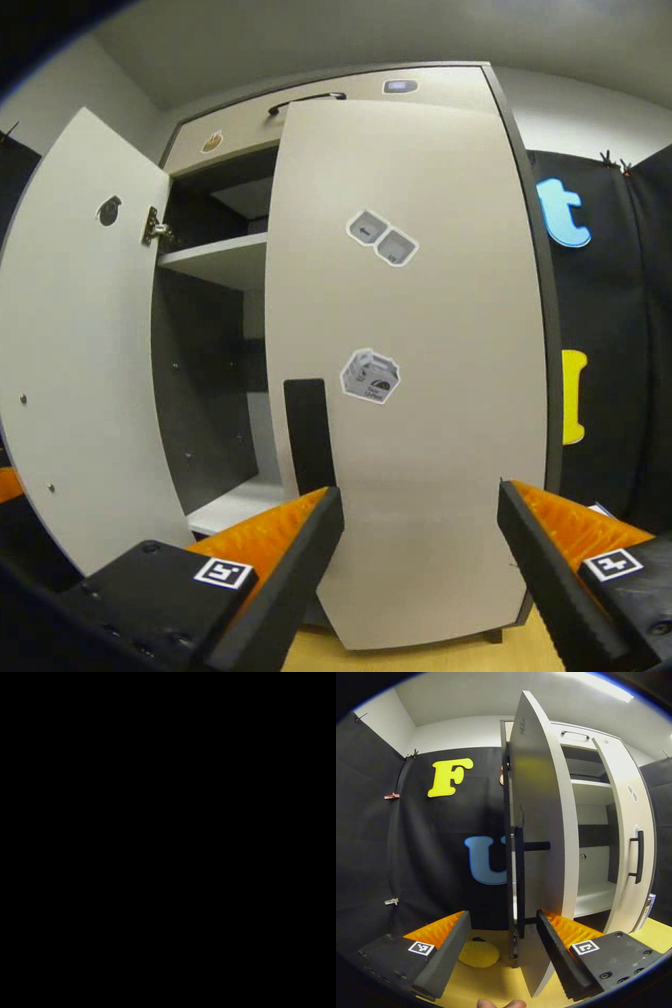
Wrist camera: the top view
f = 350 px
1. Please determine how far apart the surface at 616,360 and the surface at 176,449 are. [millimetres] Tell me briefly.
1126 millimeters or so.
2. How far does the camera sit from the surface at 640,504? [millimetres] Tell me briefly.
About 641 millimeters.
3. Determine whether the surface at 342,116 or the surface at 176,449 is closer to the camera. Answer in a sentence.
The surface at 342,116 is closer.
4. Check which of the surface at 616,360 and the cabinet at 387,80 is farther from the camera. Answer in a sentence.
That's the surface at 616,360.
